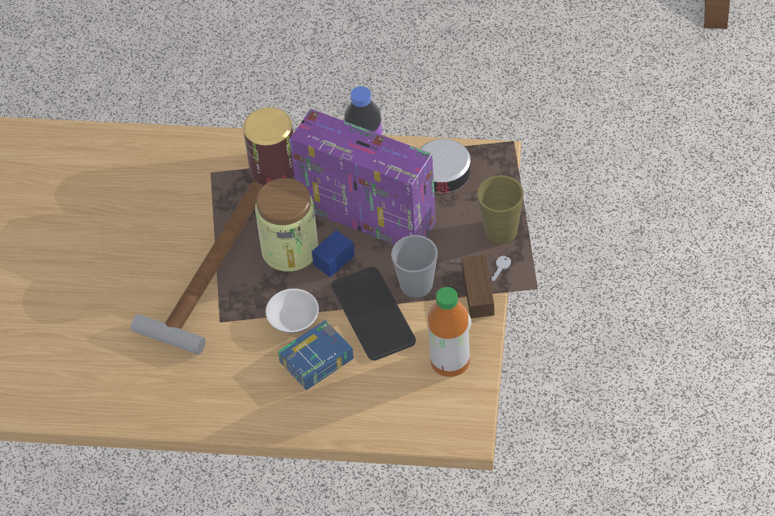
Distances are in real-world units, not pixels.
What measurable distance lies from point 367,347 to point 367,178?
0.248 m

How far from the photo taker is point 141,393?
137.01 inches

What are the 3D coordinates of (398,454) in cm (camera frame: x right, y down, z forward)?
(1.5, 27.8, 339.7)

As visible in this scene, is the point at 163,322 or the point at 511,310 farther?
the point at 511,310

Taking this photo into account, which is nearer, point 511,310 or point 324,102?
point 511,310

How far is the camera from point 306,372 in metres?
3.452

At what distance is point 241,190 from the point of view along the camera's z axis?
3.693m

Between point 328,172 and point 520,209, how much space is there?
0.289 metres

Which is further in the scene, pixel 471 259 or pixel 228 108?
pixel 228 108

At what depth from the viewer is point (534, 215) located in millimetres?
4682

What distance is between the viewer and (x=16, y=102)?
492.1cm

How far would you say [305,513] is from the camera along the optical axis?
4.307 m

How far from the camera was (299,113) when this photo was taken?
15.967ft

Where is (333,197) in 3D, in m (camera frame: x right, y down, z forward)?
(-0.080, -0.090, 3.598)

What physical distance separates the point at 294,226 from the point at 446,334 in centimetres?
29.5

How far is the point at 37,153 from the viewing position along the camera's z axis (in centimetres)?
375.8

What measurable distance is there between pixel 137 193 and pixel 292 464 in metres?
0.848
